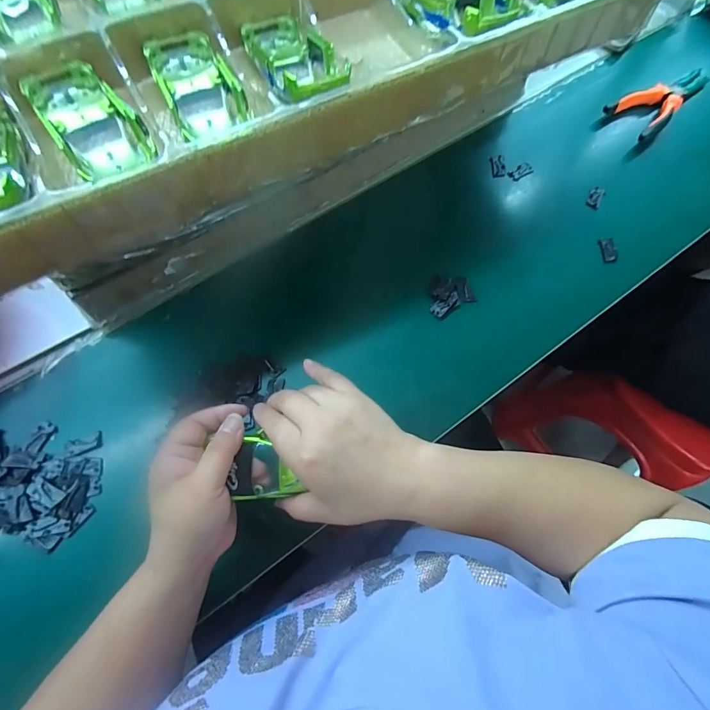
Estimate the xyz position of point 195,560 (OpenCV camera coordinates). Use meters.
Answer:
(-0.117, 0.152, 0.291)

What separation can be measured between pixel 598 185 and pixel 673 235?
0.11 metres

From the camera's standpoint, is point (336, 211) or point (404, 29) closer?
point (404, 29)

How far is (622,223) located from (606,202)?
0.04m

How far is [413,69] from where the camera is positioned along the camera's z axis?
307 mm

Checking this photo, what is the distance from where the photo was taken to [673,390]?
2.242 ft

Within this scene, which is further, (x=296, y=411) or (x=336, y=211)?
(x=336, y=211)

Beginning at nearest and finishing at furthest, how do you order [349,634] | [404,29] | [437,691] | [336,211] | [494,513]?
[437,691] → [349,634] → [494,513] → [404,29] → [336,211]

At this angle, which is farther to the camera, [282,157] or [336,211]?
[336,211]

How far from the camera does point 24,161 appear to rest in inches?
11.69

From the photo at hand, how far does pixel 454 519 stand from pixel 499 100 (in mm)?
563

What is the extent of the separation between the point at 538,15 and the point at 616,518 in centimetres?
40.7

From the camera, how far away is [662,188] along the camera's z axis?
1.795 ft

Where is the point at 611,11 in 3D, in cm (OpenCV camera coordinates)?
(23.0, -30.7, 35.6)

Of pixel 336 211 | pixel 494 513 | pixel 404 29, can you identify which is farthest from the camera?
pixel 336 211

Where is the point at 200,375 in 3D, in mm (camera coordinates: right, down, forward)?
(-164, 22, 420)

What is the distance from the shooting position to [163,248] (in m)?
0.41

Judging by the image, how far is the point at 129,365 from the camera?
430 mm

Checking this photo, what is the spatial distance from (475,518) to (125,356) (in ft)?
1.27

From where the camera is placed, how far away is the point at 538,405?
994 millimetres

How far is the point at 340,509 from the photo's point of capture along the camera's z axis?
0.970 ft

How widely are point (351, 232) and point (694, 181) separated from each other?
0.48 m

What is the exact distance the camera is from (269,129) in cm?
27.9
